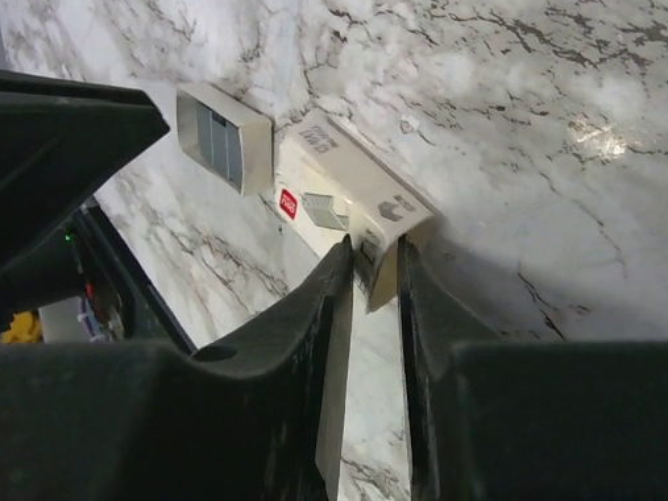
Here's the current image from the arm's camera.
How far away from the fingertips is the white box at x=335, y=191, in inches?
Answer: 0.9 in
